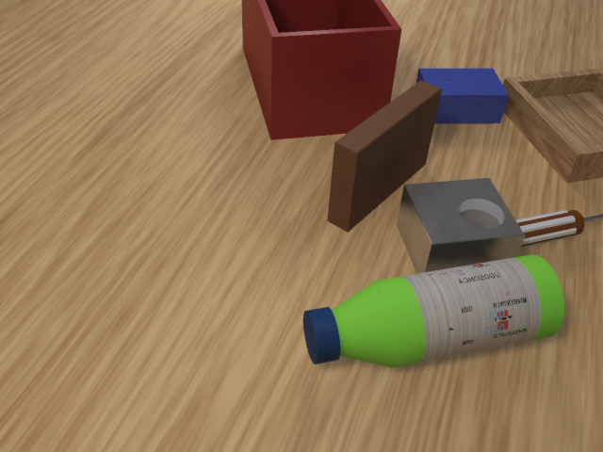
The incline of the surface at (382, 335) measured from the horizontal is 56 degrees.
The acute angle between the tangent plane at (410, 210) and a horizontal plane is 89 degrees.
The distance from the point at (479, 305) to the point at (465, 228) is 7 cm.
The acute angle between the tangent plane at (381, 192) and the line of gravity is 0 degrees.
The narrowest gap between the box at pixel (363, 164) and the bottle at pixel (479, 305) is 8 cm.
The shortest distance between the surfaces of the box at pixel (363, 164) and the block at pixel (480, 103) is 5 cm.
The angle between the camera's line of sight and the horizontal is 43 degrees.
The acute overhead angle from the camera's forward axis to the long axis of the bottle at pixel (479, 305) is 73 degrees.
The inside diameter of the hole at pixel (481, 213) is 3 cm.
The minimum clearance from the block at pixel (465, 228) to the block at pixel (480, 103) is 12 cm.
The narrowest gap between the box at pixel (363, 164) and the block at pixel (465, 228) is 2 cm.
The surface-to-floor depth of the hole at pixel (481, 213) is 1 cm.
